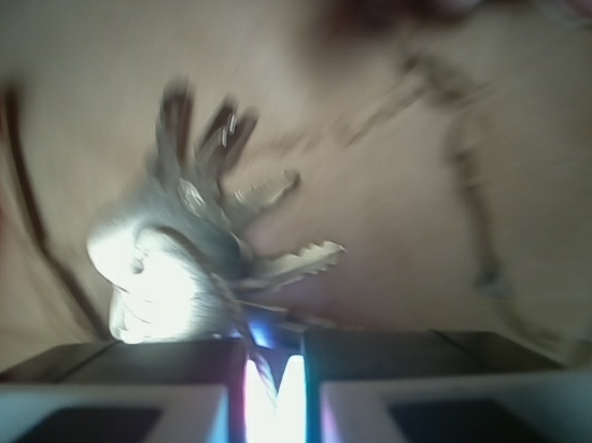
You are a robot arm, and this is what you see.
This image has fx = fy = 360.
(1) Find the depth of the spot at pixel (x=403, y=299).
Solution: 9.5 cm
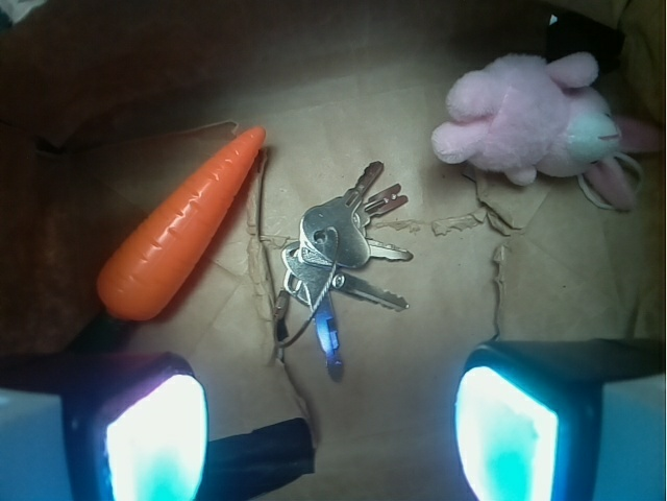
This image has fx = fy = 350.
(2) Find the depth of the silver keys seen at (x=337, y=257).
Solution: 15.1 cm
